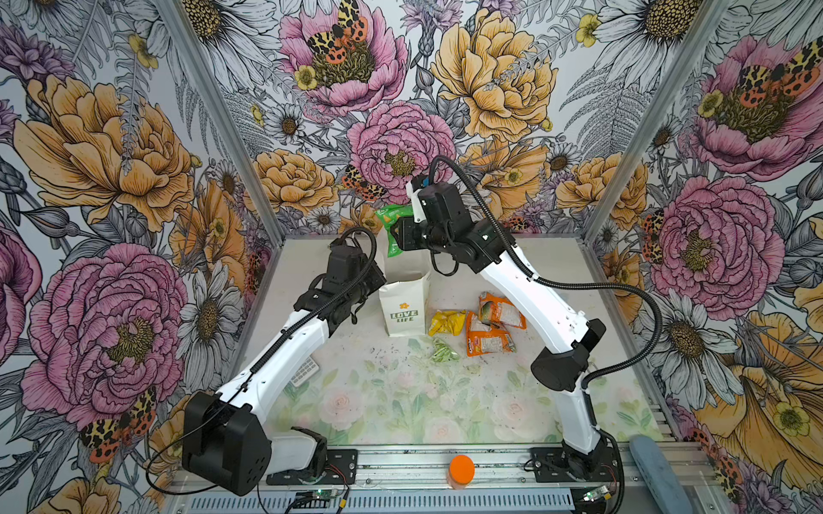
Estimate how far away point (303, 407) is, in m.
0.848
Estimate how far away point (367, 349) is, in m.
0.947
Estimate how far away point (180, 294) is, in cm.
76.8
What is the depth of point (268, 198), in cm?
113.5
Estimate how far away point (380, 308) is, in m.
0.846
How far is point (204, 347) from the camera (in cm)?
85.5
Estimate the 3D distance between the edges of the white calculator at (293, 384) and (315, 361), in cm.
7.9
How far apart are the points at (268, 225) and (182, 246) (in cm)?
44.2
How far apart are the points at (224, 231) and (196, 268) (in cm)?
16.4
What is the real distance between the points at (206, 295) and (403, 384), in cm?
57.5
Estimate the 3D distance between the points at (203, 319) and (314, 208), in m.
0.515
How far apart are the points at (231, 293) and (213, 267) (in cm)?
11.5
